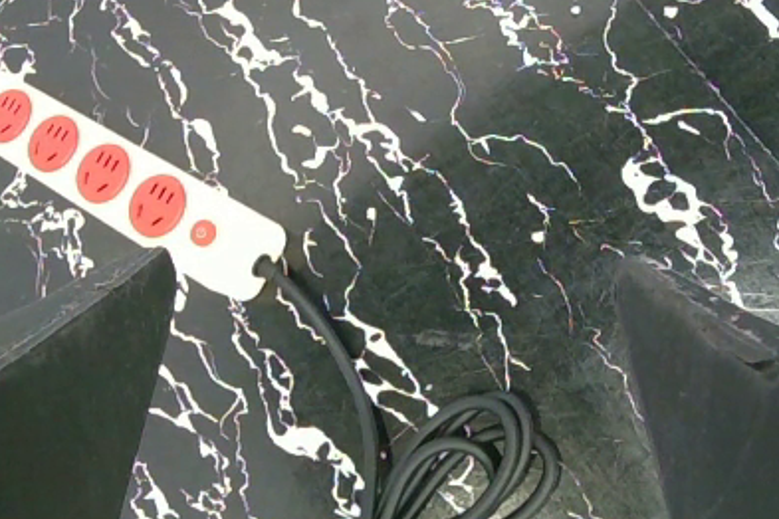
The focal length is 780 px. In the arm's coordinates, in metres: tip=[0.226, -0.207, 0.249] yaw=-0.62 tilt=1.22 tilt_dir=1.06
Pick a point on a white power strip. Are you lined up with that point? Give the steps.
White power strip: pixel (113, 179)
Where the gripper would land if lowered straight down: (544, 376)
Gap right in the picture ~ -0.232 m
Gap up in the picture ~ 0.110 m
Picture right, in the arm's axes = (cos(yaw), sin(yaw)) = (cos(-0.62), sin(-0.62)) = (0.814, -0.581)
Picture up, in the arm's axes = (-sin(yaw), cos(yaw)) = (0.581, 0.814)
Move = gap right * picture right + gap up * picture up = -0.232 * (0.814, -0.581) + 0.110 * (0.581, 0.814) = (-0.125, 0.224) m
Target = tip + move = (0.226, -0.207) + (-0.125, 0.224) = (0.101, 0.017) m
Length of the move = sqrt((-0.125)**2 + 0.224**2) = 0.257 m
Lined up (within 0.02 m)? 0.257 >= 0.02, so no
